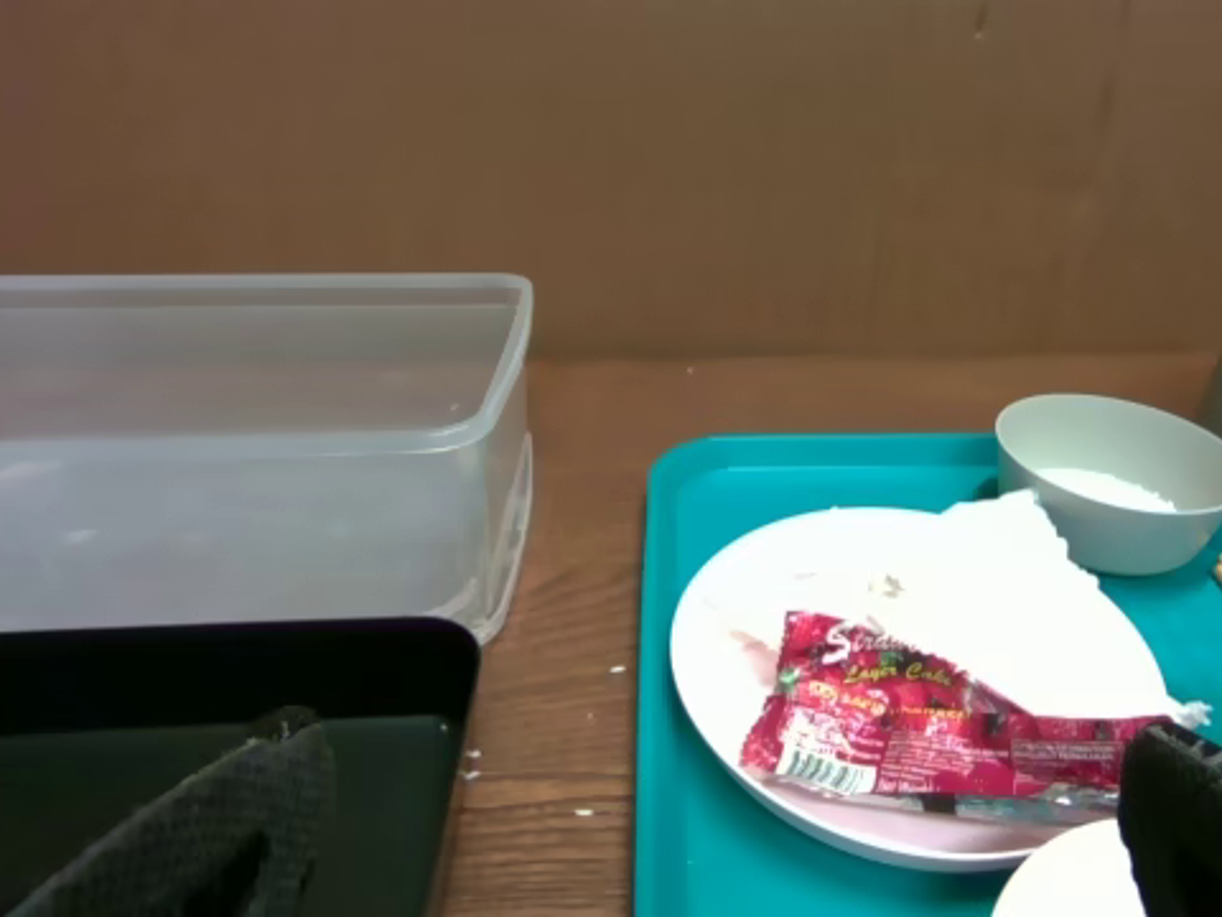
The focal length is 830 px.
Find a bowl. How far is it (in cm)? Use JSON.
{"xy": [1139, 480], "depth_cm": 44.1}
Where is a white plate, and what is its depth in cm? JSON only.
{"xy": [838, 538], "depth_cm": 38.5}
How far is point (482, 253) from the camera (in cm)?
56.4
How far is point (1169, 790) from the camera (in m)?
0.085
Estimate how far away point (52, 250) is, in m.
0.537
